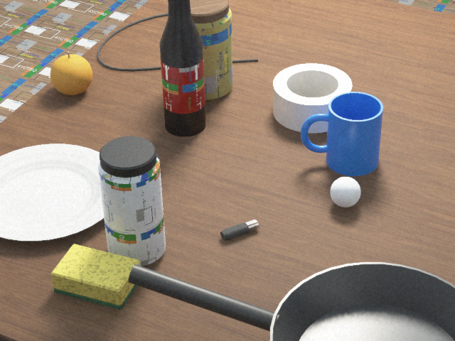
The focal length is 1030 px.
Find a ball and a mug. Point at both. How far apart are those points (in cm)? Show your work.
Ball: pixel (345, 192), depth ≈ 132.0 cm
Mug: pixel (349, 136), depth ≈ 136.3 cm
Gap across the image ≈ 7.3 cm
Depth gap = 136.3 - 132.0 = 4.3 cm
Total distance = √(gap across the image² + depth gap²) = √(7.3² + 4.3²) = 8.5 cm
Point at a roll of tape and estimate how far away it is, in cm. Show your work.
Position in the image: (306, 86)
Opposite edges: (273, 112), (338, 70)
Size in the image = √((338 - 273)² + (112 - 70)²) = 77 px
Real size ≈ 12.0 cm
Distance = focal length × real size / size in the image = 1030 × 12.0 / 77 = 160.5 cm
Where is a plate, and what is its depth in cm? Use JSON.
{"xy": [49, 192], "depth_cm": 137.8}
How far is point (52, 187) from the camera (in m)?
1.387
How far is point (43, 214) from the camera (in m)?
1.340
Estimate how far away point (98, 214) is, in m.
1.323
